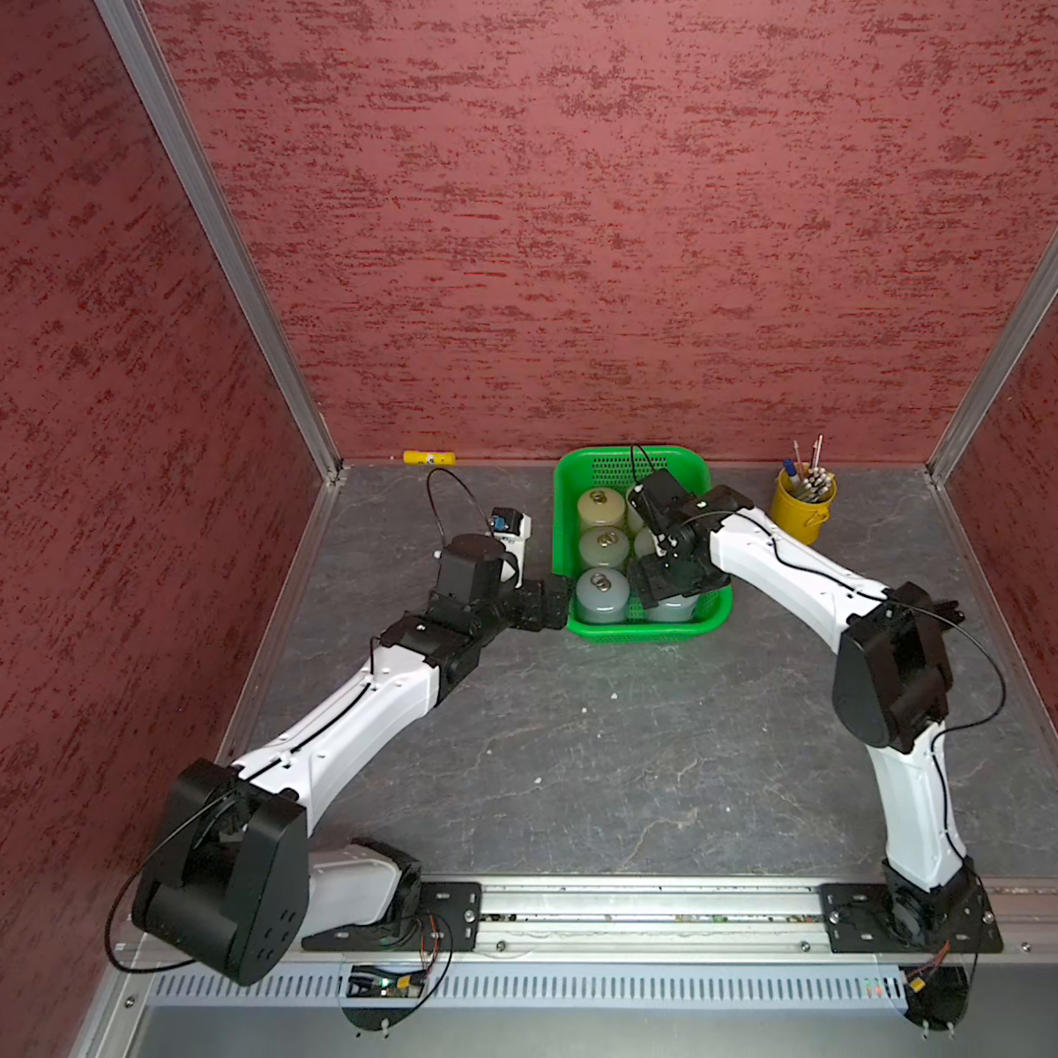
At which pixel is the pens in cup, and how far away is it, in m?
(812, 483), 0.976 m
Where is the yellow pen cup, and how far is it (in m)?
(806, 518), 1.051 m
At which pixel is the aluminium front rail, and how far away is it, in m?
(575, 915), 0.768 m
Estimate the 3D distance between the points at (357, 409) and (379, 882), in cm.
82.6
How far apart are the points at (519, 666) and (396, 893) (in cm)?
36.5
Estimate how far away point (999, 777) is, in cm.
87.2
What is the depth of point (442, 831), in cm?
82.0
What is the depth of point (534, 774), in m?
0.86
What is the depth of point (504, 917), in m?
0.77
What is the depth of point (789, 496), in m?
1.04
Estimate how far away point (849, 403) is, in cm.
116.0
